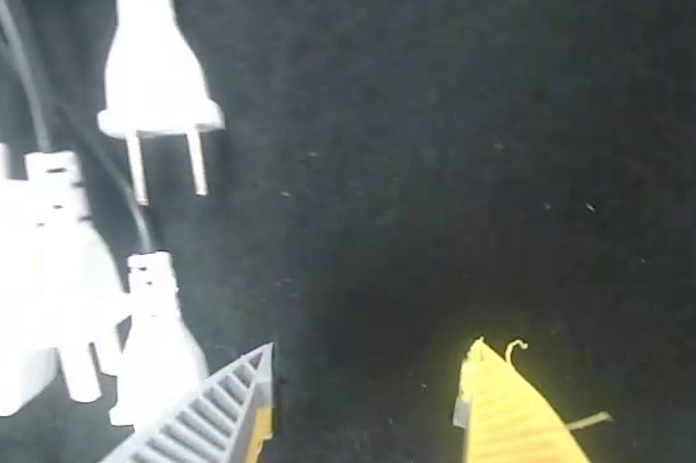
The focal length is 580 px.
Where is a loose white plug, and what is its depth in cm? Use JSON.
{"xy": [156, 75], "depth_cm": 11.7}
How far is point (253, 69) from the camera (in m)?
0.13
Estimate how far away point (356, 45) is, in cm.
13.1
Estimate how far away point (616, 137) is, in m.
0.14
